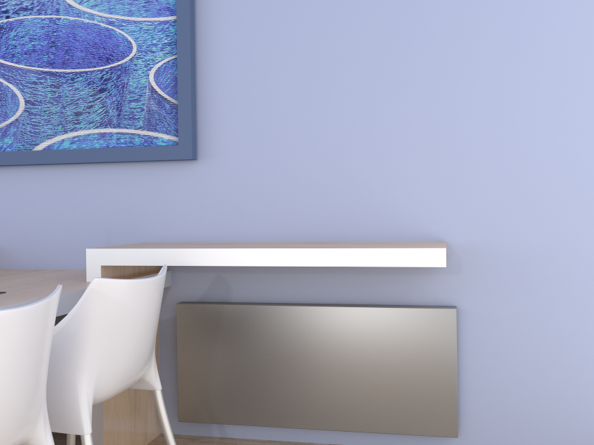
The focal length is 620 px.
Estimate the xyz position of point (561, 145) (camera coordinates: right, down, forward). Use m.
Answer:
(1.01, -0.29, 2.34)

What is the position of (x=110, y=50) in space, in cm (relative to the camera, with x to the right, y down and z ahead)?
(-80, -74, 271)

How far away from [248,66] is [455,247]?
1.15m

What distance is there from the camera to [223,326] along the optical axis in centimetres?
259

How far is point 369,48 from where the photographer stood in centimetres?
251

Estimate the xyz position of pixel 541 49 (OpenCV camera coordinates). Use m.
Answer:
(0.94, -0.67, 2.35)

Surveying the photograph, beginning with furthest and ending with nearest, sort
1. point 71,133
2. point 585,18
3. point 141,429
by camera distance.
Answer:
point 71,133
point 141,429
point 585,18

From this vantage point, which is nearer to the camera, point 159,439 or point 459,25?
point 459,25

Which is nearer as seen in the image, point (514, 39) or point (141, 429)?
point (514, 39)

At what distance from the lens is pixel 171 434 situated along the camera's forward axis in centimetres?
214

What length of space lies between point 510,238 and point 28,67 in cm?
220

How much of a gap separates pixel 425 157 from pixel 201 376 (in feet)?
4.26

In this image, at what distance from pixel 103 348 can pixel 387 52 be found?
156 cm

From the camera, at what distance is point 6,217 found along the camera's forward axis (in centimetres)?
292

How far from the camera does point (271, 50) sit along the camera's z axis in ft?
8.56

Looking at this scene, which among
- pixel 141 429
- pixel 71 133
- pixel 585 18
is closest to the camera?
pixel 585 18

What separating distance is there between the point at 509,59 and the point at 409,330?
3.69ft

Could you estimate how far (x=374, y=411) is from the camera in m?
2.45

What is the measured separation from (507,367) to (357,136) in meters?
1.09

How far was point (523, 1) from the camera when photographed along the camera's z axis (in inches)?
93.1

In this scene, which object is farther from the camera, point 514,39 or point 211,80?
point 211,80

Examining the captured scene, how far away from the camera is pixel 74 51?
9.02 ft

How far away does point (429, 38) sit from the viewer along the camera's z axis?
245cm
